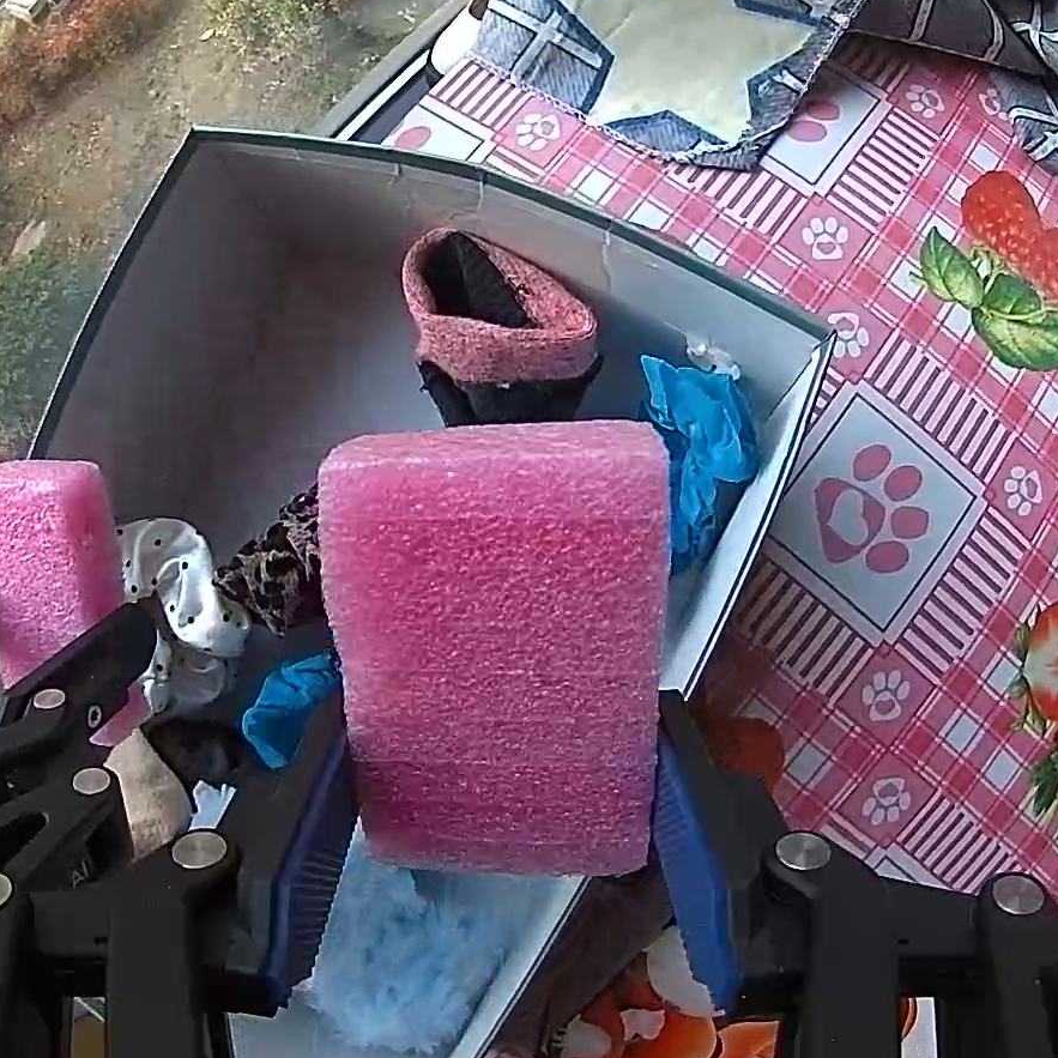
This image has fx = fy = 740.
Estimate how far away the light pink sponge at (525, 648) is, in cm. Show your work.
Physical size ≈ 4.5 cm
Endpoints: (339, 652), (660, 646)
Size in pixels = √((660 - 339)² + (652 - 646)²) = 321 px
Distance from the camera = focal length × physical size / size in pixels = 740 × 4.5 / 321 = 10.4 cm
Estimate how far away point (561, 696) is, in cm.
10.2
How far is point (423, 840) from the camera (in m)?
0.11
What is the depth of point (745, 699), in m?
0.24
